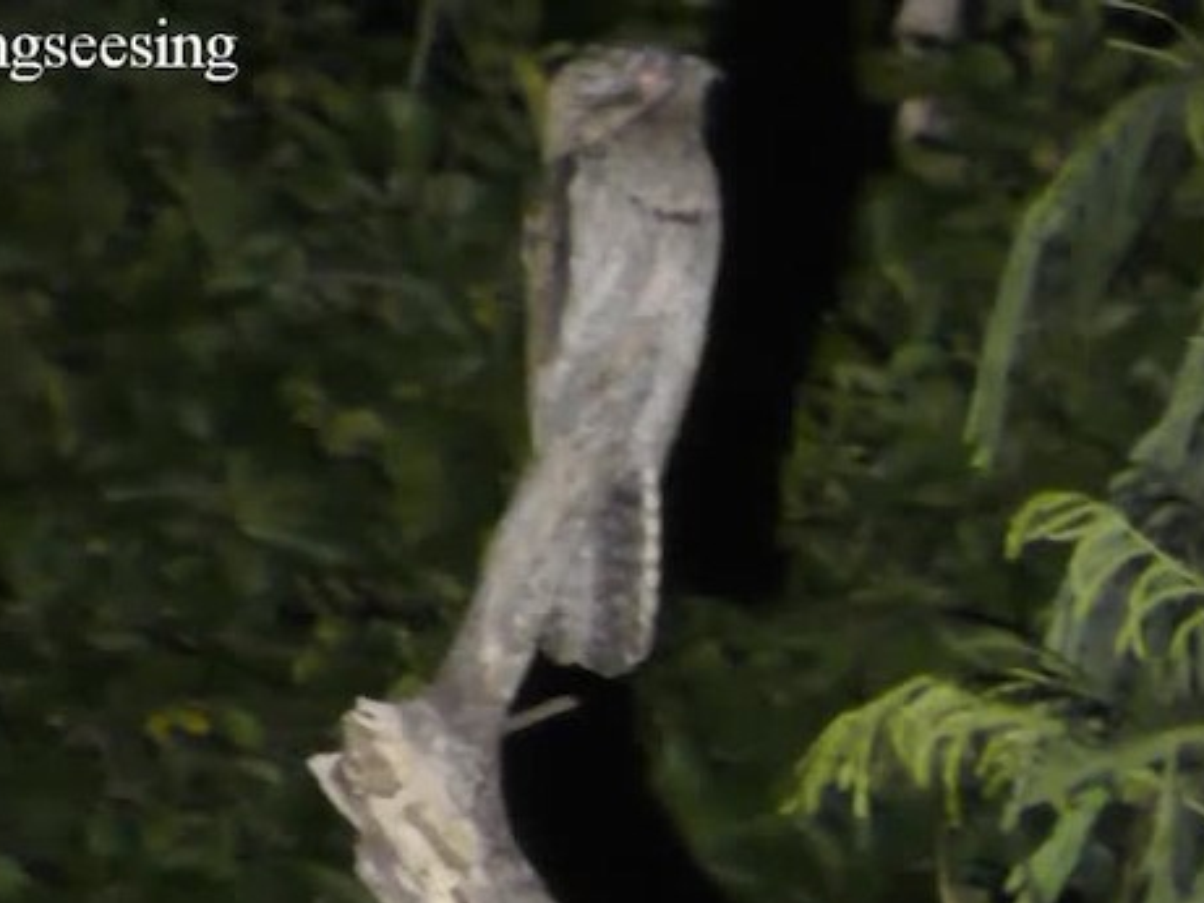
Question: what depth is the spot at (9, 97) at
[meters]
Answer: 3.14

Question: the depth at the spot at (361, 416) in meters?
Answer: 3.11

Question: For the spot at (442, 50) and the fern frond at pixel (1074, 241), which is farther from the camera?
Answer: spot at (442, 50)

